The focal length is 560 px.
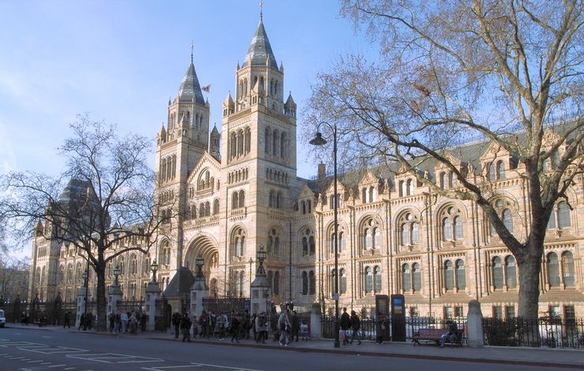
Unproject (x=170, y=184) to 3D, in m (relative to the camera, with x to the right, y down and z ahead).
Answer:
(-14.48, -0.14, 66.19)

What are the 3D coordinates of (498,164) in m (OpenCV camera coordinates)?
(15.95, -1.62, 43.06)

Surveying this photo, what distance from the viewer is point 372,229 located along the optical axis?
51.2 meters

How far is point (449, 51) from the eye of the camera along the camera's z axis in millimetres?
23328

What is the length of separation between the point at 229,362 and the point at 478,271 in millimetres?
31266

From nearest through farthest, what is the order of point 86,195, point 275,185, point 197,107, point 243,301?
point 243,301 < point 86,195 < point 275,185 < point 197,107

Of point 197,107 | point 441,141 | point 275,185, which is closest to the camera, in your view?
point 441,141

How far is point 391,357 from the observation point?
1936 centimetres

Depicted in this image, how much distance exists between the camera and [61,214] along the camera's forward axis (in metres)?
40.2

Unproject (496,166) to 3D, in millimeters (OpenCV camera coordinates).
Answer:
(15793, -1430, 42969)

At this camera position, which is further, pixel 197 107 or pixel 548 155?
pixel 197 107

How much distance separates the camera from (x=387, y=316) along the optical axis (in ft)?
84.5

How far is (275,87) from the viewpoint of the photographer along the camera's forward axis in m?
60.0

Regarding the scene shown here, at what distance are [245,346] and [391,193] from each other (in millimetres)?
27808

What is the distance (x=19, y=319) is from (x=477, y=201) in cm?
4973

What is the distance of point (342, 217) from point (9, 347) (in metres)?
35.6

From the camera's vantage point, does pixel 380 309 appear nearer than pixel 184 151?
Yes

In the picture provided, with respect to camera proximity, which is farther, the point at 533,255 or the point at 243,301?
the point at 243,301

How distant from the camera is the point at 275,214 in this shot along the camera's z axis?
187 feet

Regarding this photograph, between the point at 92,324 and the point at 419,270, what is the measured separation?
2743cm

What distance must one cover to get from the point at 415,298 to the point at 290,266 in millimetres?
14850

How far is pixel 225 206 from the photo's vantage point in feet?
191

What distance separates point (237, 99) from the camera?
59.7 metres
